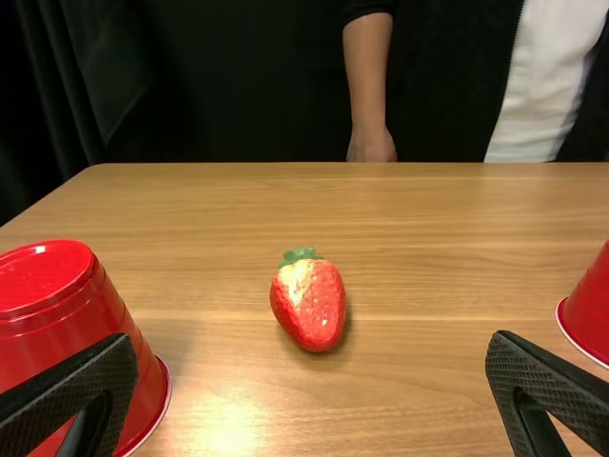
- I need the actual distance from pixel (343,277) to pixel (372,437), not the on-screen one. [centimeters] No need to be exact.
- Straight line: 16 cm.
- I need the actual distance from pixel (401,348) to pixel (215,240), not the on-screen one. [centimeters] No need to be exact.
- Straight line: 23 cm.
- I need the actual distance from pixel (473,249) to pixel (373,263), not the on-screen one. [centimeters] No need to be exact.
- Straight line: 11 cm.
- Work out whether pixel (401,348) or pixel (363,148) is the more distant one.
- Pixel (363,148) is farther.
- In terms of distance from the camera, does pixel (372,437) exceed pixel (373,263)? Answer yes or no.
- no
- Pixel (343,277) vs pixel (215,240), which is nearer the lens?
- Pixel (343,277) is the nearer one.
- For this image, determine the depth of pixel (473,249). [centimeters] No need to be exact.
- It's about 39 cm away.
